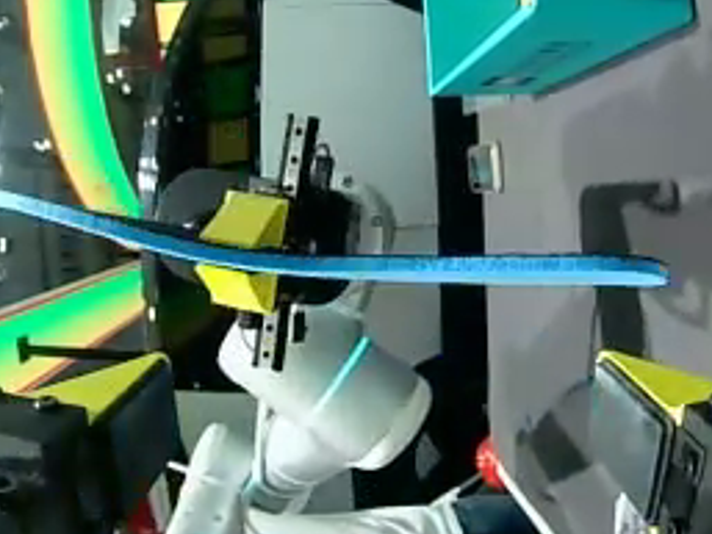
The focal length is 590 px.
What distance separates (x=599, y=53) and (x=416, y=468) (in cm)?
257.7

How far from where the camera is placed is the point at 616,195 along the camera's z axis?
535mm

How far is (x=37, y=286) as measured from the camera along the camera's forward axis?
6661 mm

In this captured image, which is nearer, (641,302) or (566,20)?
(566,20)

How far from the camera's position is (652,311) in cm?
48.8

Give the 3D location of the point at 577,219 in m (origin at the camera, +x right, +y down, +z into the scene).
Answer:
(0.251, -0.048, 0.634)

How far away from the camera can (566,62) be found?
1.705 feet

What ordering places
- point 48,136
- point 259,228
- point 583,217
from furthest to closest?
point 48,136
point 583,217
point 259,228

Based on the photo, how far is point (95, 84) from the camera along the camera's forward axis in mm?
5864

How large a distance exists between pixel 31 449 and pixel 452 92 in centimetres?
67.2

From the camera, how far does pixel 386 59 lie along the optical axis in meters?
2.633

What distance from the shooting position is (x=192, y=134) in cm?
269.5

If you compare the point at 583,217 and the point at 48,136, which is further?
the point at 48,136

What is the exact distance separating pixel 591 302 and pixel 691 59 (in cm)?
30.8

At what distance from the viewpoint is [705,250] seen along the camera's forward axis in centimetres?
40.1

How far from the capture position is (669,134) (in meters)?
0.429

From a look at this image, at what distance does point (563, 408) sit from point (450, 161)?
2150 millimetres

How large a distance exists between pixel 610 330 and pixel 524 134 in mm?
324

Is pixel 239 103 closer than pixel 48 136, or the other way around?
pixel 239 103

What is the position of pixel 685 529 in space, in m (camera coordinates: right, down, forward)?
(0.051, 0.045, 0.077)

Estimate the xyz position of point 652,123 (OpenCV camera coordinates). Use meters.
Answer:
(0.259, -0.117, 0.454)

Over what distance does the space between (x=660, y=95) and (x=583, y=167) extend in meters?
0.177

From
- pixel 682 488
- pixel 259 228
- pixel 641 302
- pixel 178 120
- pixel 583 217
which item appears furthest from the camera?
pixel 178 120
